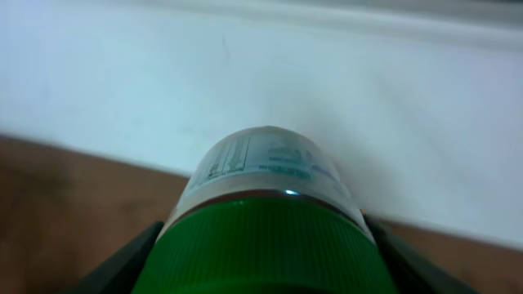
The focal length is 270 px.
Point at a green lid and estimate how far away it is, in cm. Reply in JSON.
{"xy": [253, 245], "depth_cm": 5.6}
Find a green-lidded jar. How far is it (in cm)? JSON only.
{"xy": [265, 233], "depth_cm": 5.9}
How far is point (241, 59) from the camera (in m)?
0.334
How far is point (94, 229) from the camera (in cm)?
49.0
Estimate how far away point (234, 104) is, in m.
0.395
